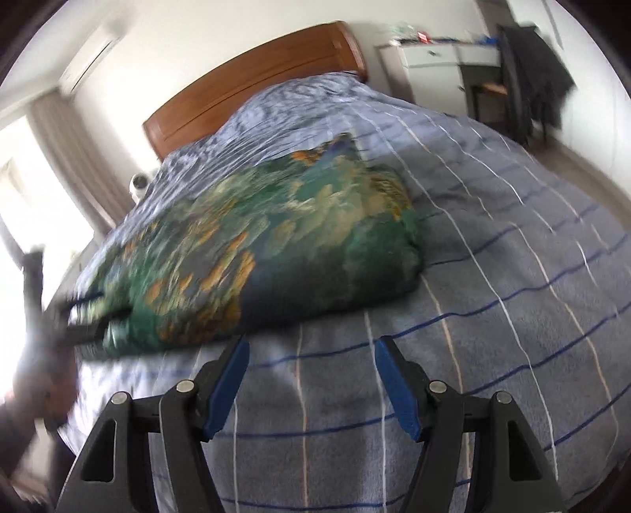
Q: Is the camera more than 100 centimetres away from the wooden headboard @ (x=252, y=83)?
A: Yes.
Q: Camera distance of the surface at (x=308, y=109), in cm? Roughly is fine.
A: 102 centimetres.
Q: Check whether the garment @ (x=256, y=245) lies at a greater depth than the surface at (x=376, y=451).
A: Yes.
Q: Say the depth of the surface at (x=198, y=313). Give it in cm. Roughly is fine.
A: 17 centimetres.
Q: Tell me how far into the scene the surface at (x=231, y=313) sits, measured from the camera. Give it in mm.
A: 170 millimetres.
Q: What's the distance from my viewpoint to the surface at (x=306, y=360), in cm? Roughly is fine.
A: 15 centimetres.
